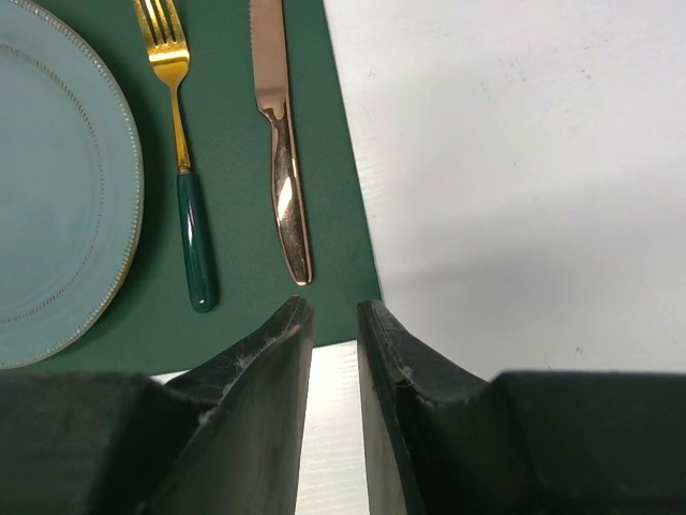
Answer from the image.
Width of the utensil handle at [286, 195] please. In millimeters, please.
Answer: 16 mm
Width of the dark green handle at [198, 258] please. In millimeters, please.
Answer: 16 mm
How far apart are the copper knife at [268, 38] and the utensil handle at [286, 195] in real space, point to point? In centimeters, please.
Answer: 8.8 cm
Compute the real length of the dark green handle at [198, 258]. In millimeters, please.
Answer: 81 mm
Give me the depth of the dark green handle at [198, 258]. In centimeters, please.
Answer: 24.2 cm
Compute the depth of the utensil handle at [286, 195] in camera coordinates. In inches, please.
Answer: 9.4 in
